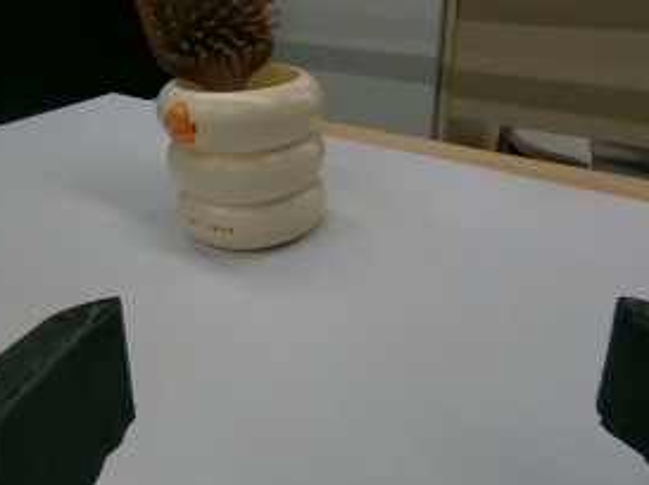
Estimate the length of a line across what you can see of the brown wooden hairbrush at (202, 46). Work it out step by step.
Physical size ~ 7.3 cm
Edge pixels: (150, 46), (272, 46)
Apparent size = 272 - 150 = 122 px
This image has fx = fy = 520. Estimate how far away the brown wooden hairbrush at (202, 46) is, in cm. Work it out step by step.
Depth = focal length * physical size / apparent size = 520 * 7.3 / 122 = 31.1 cm
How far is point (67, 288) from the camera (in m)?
0.309
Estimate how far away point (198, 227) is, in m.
0.328
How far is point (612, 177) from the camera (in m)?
0.448
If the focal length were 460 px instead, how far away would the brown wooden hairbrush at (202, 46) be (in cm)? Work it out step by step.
Depth = focal length * physical size / apparent size = 460 * 7.3 / 122 = 27.5 cm
